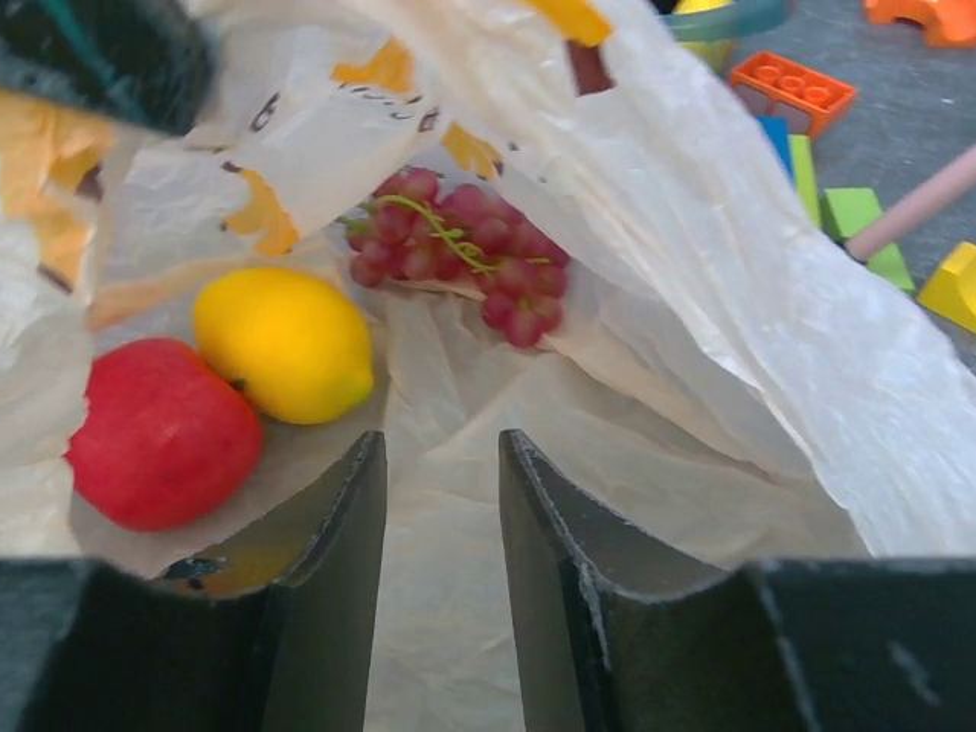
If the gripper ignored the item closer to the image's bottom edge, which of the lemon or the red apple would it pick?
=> the lemon
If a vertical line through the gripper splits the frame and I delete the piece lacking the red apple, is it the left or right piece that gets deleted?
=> right
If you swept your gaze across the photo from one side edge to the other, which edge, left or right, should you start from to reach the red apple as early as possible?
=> left
